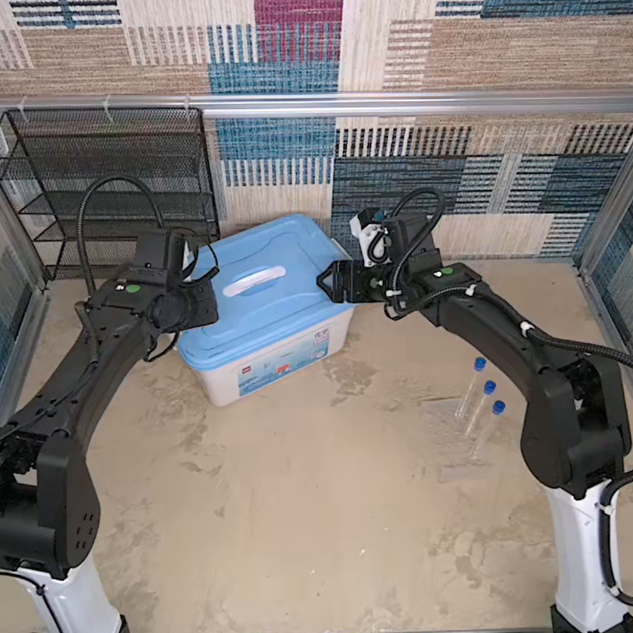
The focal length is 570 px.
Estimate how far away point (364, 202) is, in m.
1.17
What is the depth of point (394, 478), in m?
0.95
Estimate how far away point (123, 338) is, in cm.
59.6
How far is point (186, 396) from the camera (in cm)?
103.3
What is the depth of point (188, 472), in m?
0.94
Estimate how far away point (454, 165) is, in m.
1.11
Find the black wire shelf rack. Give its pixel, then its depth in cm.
(91, 182), 72.6 cm
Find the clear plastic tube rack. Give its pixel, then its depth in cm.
(461, 441), 92.7 cm
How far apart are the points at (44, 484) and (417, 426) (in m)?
0.66
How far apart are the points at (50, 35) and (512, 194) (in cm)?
89.1
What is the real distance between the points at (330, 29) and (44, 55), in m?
0.46
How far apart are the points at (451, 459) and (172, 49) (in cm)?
80.1
